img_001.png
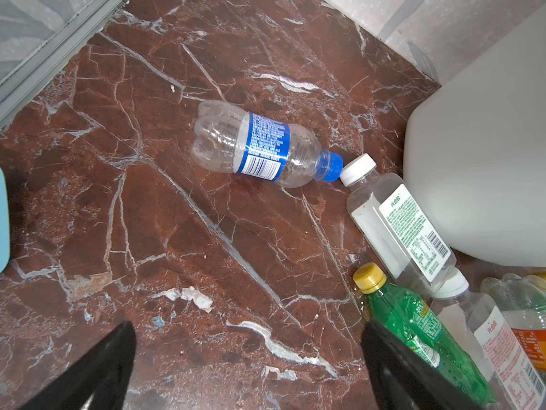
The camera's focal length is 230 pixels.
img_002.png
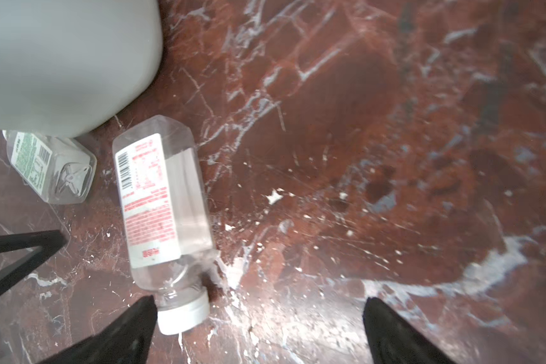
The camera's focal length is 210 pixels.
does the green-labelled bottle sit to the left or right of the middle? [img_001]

Right.

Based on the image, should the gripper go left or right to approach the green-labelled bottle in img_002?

Left.

